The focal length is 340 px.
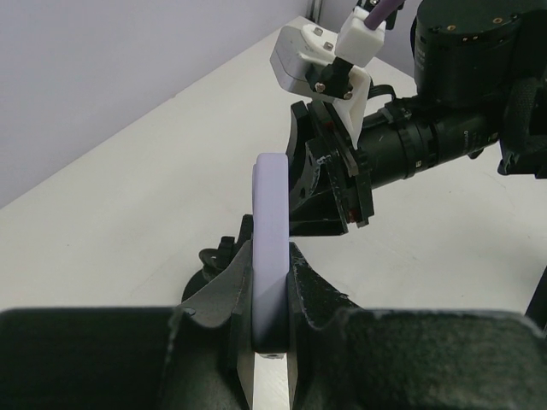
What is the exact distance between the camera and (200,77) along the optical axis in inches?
27.11

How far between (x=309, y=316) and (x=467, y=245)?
0.559 meters

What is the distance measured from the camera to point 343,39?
17.4 centimetres

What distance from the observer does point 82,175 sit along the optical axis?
21.92 inches

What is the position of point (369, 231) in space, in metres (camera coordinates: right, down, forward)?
(0.152, 0.033, 0.540)

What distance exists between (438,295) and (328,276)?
6.49 inches

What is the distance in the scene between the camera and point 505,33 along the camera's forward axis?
0.599 feet

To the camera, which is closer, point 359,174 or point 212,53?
point 359,174

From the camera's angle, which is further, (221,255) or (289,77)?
(221,255)

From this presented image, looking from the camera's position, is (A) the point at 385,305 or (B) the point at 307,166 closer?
(B) the point at 307,166

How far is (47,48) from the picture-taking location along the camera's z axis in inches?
17.28

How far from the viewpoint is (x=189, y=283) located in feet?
1.552

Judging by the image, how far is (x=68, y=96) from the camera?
499mm

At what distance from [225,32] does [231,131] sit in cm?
21.6

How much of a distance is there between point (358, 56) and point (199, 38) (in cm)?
54.2

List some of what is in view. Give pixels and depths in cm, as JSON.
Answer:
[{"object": "phone", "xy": [272, 226], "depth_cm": 11.6}]

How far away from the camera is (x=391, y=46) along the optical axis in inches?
30.32

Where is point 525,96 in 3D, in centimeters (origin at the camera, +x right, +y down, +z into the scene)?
(16.0, -7.3, 21.2)
